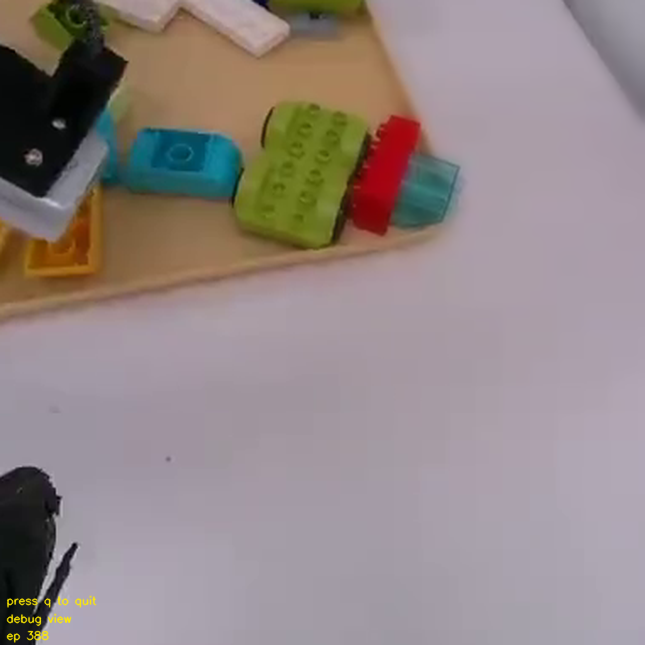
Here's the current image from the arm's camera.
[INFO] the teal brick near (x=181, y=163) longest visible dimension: 0.06 m
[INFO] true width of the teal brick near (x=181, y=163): 0.04 m
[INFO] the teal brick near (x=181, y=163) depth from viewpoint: 0.37 m
